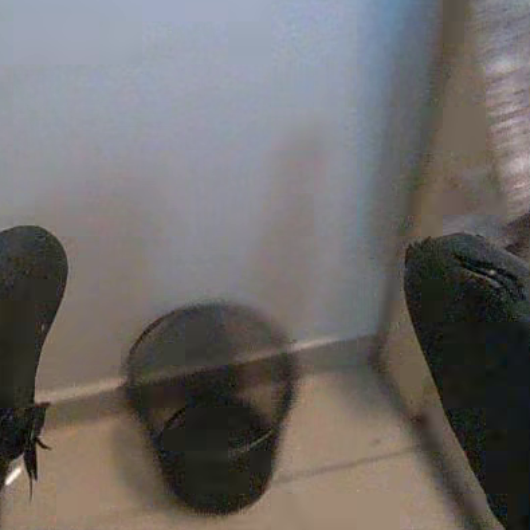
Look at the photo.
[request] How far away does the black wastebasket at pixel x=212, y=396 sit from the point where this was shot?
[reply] 37.4 in
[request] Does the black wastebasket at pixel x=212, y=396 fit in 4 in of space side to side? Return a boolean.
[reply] false
